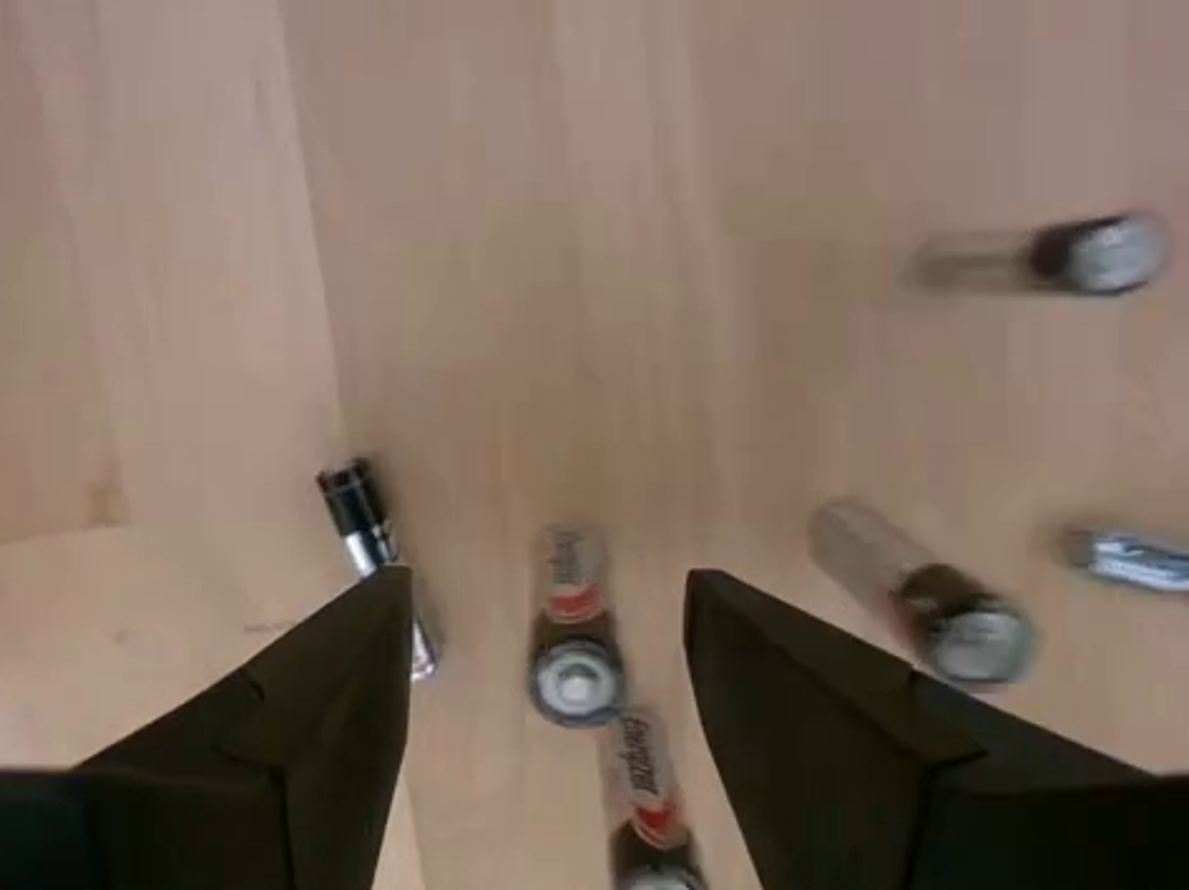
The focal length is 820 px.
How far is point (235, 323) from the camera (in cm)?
15.1
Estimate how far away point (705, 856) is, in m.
0.17
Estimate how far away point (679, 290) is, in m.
0.14
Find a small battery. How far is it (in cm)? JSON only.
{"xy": [969, 629], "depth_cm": 10.4}
